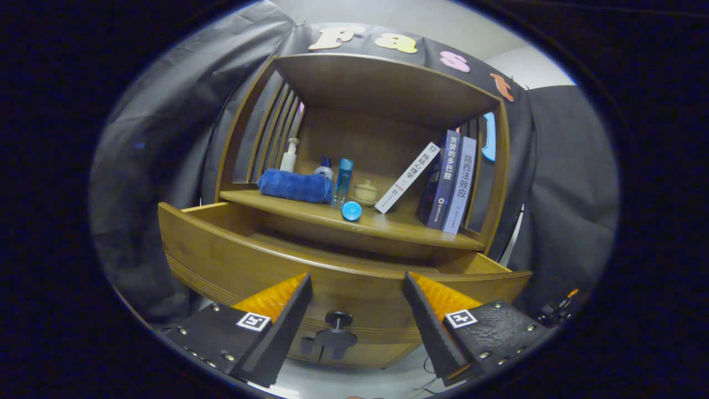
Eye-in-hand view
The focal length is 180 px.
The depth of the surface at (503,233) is 69.3 cm.
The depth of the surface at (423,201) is 50.0 cm.
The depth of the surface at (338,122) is 57.7 cm.
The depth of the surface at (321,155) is 59.2 cm.
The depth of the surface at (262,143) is 40.7 cm.
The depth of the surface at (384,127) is 57.9 cm.
